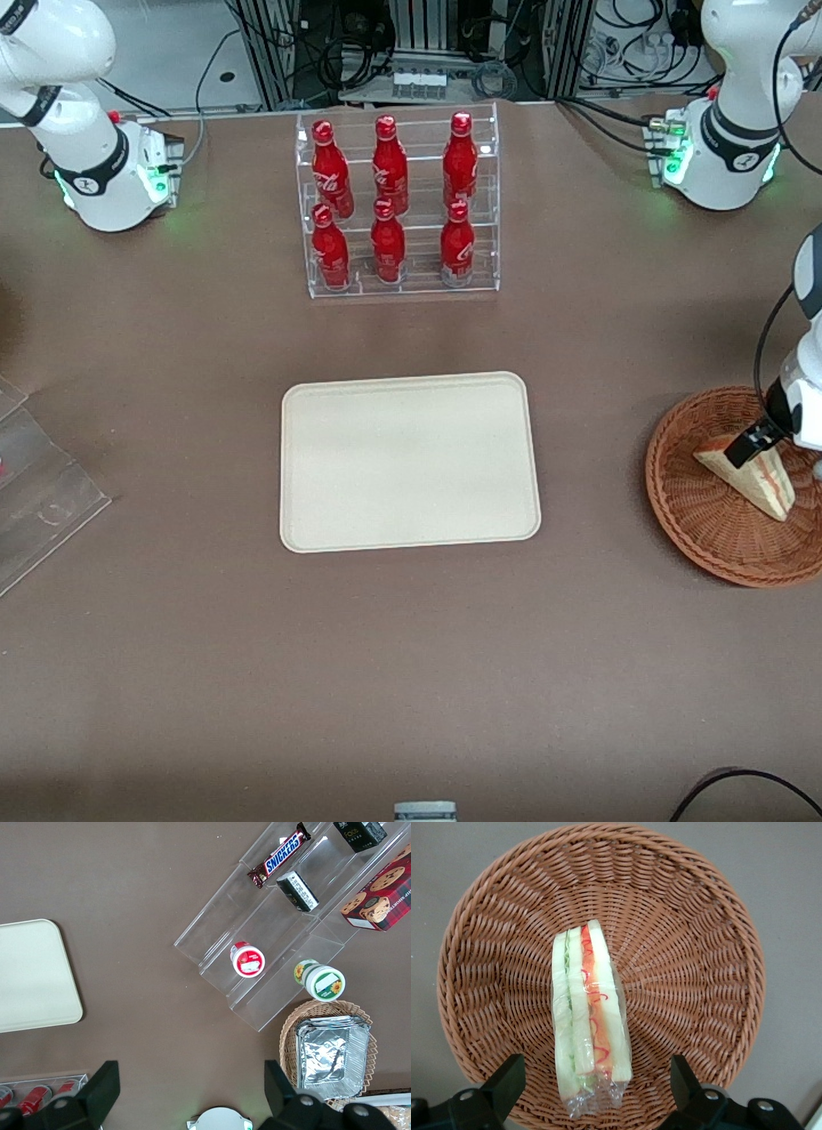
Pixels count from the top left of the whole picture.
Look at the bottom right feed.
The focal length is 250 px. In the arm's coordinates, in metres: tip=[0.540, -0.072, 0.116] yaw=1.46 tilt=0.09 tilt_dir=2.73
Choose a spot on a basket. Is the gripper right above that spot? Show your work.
Basket: at (686, 931)
Where the gripper would land: (599, 1058)
Error right in the picture: about 0.087 m
Error up in the picture: about 0.094 m
Picture right, in the arm's axes = (cos(yaw), sin(yaw)) = (cos(1.46), sin(1.46)) = (0.111, 0.994)
Picture up, in the arm's axes = (-sin(yaw), cos(yaw)) = (-0.994, 0.111)
Move = error right * picture right + error up * picture up = 0.087 * (0.111, 0.994) + 0.094 * (-0.994, 0.111) = (-0.084, 0.097) m
Goal = tip + move = (0.540, -0.072) + (-0.084, 0.097) = (0.456, 0.025) m
Length of the move = sqrt((-0.084)^2 + 0.097^2) = 0.128 m
Lined up (within 0.02 m)? 0.128 >= 0.02, so no
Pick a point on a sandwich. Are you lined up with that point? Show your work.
Sandwich: at (589, 1015)
Where the gripper would land: (599, 1058)
Error right in the picture: about -0.007 m
Error up in the picture: about 0.026 m
Picture right, in the arm's axes = (cos(yaw), sin(yaw)) = (cos(1.46), sin(1.46)) = (0.111, 0.994)
Picture up, in the arm's axes = (-sin(yaw), cos(yaw)) = (-0.994, 0.111)
Move = error right * picture right + error up * picture up = -0.007 * (0.111, 0.994) + 0.026 * (-0.994, 0.111) = (-0.027, -0.004) m
Goal = tip + move = (0.540, -0.072) + (-0.027, -0.004) = (0.513, -0.076) m
Length of the move = sqrt((-0.027)^2 + (-0.004)^2) = 0.027 m
Lined up (within 0.02 m)? 0.027 >= 0.02, so no
